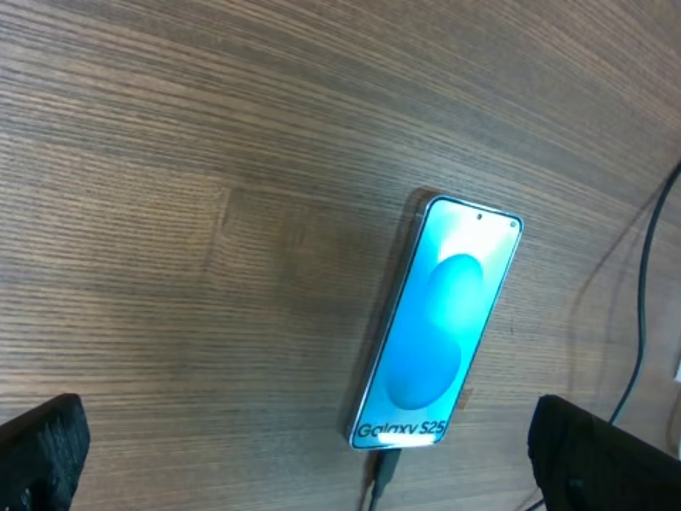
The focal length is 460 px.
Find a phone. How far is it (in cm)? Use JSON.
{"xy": [466, 236], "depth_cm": 23.4}
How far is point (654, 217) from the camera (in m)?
0.32
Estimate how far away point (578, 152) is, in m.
0.27
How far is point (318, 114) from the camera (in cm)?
19.0
